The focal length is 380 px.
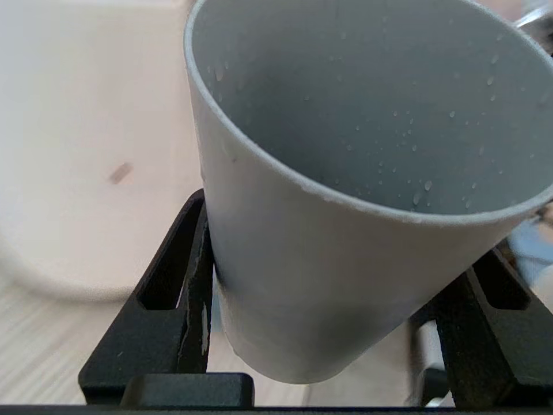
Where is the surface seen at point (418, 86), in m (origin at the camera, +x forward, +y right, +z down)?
(0.106, 0.040, -0.034)

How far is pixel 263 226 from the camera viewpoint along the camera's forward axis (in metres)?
0.066

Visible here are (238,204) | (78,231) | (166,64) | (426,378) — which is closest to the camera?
(238,204)

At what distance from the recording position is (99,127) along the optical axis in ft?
0.728

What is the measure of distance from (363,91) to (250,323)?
0.077 metres

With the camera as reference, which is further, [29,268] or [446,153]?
[29,268]

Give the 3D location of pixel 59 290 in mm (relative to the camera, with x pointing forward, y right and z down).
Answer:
(332, -191, 73)

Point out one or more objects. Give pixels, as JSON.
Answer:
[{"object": "cup", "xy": [344, 264]}]

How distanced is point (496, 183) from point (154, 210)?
0.767ft

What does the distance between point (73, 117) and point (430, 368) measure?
0.391 meters

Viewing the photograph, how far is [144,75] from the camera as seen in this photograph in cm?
21.2

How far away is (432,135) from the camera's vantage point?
0.350 feet

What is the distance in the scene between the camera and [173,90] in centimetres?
22.6

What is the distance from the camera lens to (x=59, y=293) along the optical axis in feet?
1.101

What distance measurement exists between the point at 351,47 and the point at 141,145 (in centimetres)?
16.8

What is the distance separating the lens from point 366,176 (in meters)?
0.124

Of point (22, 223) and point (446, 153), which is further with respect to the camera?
point (22, 223)

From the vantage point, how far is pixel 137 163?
24.5 centimetres
